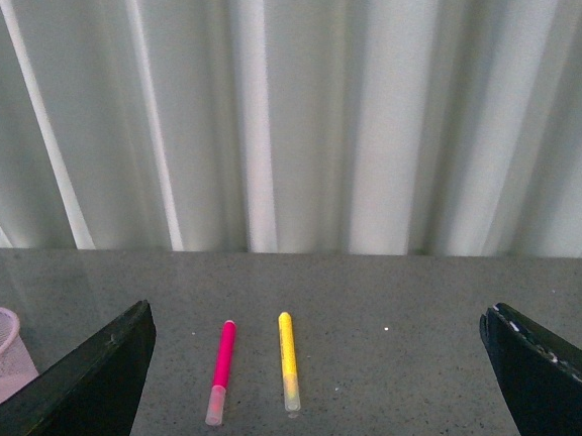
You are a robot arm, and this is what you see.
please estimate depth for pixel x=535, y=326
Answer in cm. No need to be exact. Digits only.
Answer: 9
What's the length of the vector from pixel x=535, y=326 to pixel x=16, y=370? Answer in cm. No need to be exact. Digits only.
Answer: 43
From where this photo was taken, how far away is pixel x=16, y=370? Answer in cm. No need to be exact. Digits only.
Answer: 36
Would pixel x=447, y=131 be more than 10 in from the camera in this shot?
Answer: yep
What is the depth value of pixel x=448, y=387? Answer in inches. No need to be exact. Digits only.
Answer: 17
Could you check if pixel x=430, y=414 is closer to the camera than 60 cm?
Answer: yep
